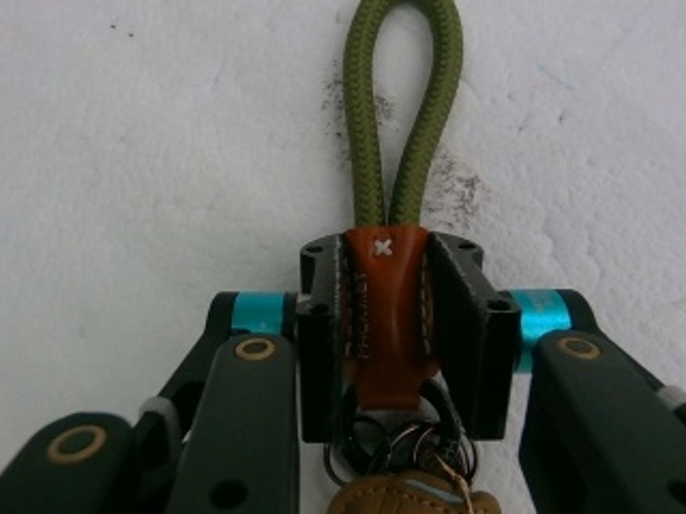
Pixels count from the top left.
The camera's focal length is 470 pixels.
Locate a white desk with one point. (76, 161)
